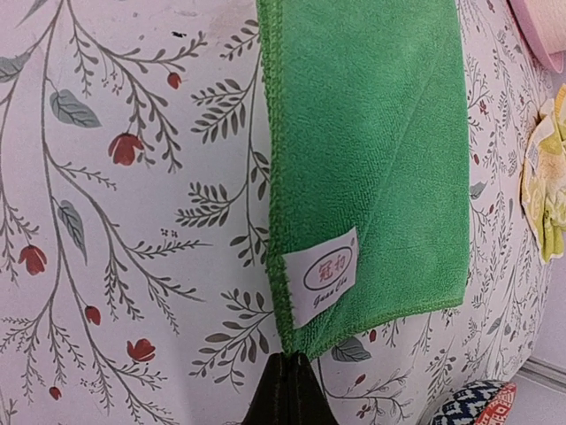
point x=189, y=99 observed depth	10.8 cm
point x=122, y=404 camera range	10.2 cm
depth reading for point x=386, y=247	14.8 cm
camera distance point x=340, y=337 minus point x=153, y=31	4.6 cm
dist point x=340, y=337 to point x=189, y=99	13.2 cm
